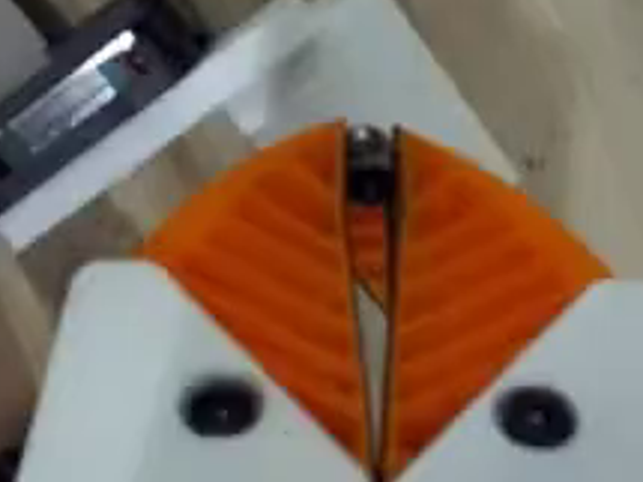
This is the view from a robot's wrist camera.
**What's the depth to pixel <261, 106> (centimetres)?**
About 21.4 cm.

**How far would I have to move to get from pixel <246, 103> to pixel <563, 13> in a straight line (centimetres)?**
About 19.8 cm.

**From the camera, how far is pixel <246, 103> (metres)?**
About 0.212 m.

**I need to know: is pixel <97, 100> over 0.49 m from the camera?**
No.

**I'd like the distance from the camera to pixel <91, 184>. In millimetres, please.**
About 205 mm.

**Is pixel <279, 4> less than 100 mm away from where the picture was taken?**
No.

